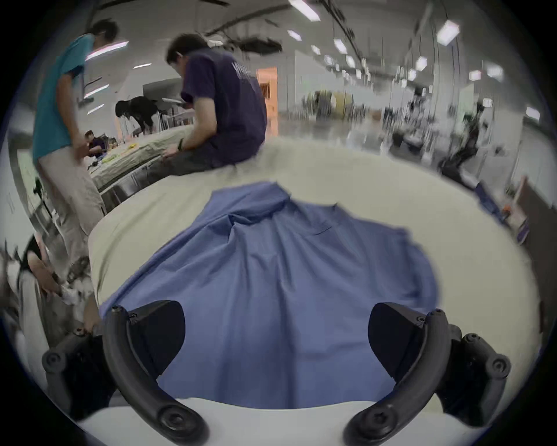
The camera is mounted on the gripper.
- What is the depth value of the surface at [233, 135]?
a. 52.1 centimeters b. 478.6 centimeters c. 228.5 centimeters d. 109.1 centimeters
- a.
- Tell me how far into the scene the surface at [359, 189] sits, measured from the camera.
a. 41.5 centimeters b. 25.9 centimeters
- a.
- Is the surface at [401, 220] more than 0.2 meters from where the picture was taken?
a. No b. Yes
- b.
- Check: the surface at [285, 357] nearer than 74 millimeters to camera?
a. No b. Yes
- a.
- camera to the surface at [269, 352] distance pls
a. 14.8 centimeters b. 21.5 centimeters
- a.
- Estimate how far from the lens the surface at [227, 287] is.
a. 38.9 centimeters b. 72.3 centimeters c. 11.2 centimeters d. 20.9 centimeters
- d.
